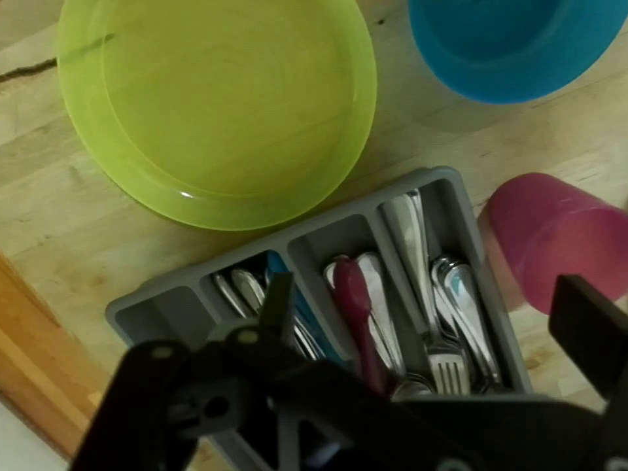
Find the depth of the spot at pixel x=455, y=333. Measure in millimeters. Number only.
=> 389
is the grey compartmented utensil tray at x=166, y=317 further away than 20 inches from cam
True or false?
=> false
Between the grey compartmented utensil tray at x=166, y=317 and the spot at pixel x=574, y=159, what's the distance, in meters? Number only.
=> 0.326
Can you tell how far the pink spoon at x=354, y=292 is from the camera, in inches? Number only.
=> 13.8
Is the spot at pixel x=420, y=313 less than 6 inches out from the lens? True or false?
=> false
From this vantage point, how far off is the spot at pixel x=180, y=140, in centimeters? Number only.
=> 32.2
